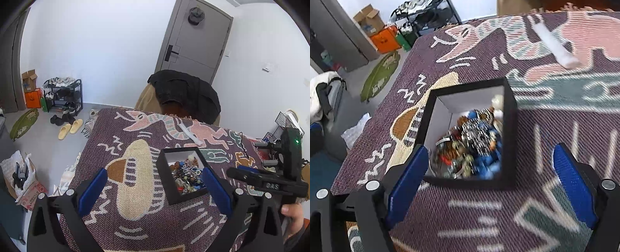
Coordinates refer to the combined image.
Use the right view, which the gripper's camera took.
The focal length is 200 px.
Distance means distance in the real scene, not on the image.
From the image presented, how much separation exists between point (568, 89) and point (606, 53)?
0.099 m

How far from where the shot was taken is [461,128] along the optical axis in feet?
0.783

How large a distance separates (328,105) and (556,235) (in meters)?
1.587

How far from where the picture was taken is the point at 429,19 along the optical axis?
5.341 ft

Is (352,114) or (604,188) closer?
(604,188)

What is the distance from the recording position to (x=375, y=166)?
321 millimetres

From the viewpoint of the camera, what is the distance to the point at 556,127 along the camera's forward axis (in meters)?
0.216

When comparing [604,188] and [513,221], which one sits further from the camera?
[513,221]

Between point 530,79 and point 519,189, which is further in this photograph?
point 530,79

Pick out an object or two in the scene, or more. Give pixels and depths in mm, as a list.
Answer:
- box (509,145): 190 mm

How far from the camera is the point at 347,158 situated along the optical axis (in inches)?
13.03

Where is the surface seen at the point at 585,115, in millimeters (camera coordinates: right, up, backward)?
(145, 9, -204)

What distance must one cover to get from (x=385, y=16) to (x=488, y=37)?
7.529 feet

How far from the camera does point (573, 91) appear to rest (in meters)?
0.226

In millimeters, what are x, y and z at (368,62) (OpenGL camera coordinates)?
(-1524, 904, -2636)

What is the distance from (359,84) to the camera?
2374 millimetres

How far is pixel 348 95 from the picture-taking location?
1.404 metres

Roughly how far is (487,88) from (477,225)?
162 mm
